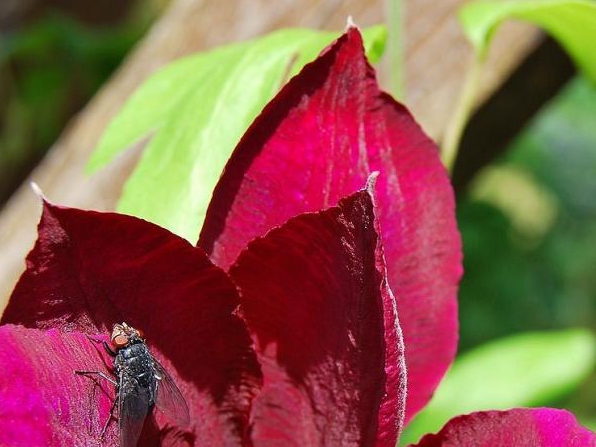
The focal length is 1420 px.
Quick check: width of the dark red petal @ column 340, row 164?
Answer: 1.7 cm
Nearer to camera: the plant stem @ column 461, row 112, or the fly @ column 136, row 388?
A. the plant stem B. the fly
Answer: B
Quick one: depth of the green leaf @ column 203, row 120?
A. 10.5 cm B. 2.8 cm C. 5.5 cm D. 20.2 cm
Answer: A
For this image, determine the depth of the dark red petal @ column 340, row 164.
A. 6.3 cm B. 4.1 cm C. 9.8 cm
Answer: C
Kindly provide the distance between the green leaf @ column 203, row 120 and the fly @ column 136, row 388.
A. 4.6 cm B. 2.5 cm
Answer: B
